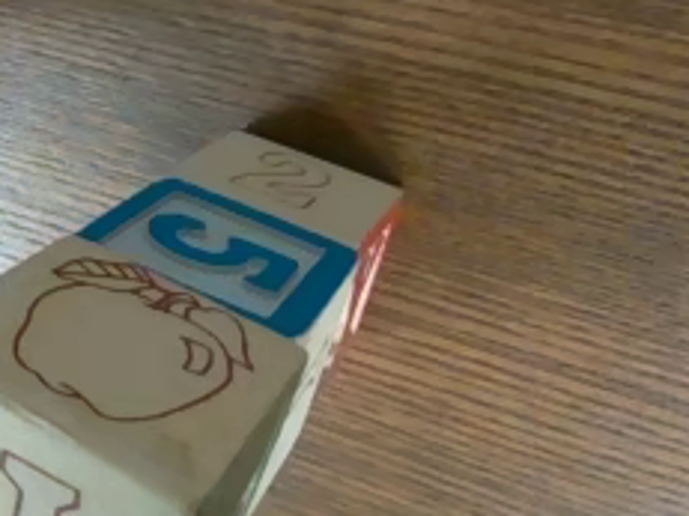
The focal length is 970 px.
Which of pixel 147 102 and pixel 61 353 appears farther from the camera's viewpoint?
pixel 147 102

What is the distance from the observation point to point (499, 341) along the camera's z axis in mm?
165

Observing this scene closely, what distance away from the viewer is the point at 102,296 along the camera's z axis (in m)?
0.11

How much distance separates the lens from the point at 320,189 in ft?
0.49

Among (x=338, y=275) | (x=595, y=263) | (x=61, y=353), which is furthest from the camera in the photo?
(x=595, y=263)

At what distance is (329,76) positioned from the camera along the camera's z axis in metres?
0.16

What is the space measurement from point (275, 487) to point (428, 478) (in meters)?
0.03

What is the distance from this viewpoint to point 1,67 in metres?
0.17

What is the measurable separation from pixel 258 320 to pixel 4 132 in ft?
0.30

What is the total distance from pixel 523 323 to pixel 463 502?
0.122 ft

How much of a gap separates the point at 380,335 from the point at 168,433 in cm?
8.4

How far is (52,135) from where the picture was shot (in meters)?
0.18

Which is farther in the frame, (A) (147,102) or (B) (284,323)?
(A) (147,102)

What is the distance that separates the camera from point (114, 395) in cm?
9.3

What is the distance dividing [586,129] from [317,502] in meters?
0.09

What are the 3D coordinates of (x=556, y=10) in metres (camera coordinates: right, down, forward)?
(0.030, -0.036, 0.145)

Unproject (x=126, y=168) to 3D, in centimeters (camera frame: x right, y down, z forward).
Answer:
(-4.0, -1.6, 17.5)

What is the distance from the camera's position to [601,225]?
0.15m

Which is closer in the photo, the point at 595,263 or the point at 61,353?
the point at 61,353

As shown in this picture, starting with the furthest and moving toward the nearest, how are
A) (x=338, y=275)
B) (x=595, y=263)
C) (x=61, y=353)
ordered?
(x=595, y=263), (x=338, y=275), (x=61, y=353)

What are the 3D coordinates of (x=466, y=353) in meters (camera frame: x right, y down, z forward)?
(0.020, 0.016, 0.168)

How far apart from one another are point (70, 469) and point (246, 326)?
30mm

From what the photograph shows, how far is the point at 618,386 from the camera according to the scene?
162 millimetres
